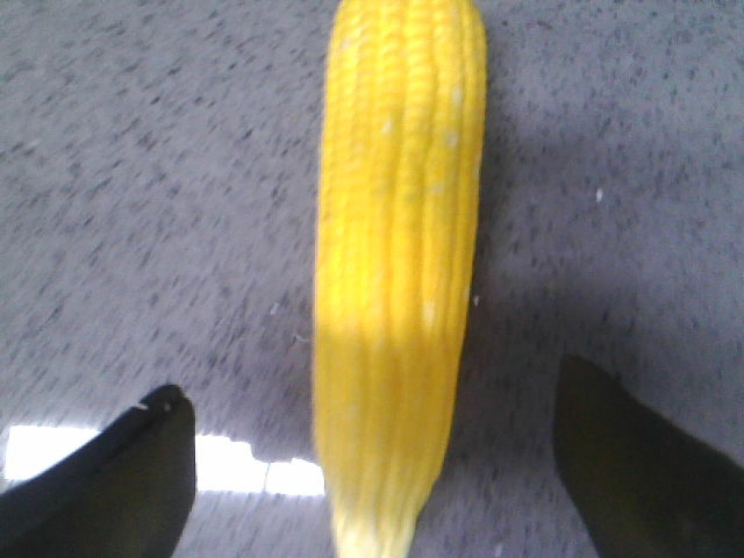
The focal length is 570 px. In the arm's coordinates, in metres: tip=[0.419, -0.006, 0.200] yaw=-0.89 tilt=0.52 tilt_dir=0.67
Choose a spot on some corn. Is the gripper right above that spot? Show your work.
Corn: pixel (401, 150)
Going straight down, the gripper lands at: (381, 405)
Error right in the picture ≈ 0.007 m
Error up in the picture ≈ 0.071 m
Picture right, in the arm's axes = (cos(yaw), sin(yaw)) = (cos(-0.89), sin(-0.89)) = (0.629, -0.777)
Picture up, in the arm's axes = (-sin(yaw), cos(yaw)) = (0.777, 0.629)
Move = error right × picture right + error up × picture up = 0.007 × (0.629, -0.777) + 0.071 × (0.777, 0.629) = (0.060, 0.039) m
Goal = tip + move = (0.419, -0.006) + (0.060, 0.039) = (0.479, 0.033) m
Length of the move = √(0.060² + 0.039²) = 0.072 m
Lined up (within 0.02 m)? 0.072 ≥ 0.02, so no
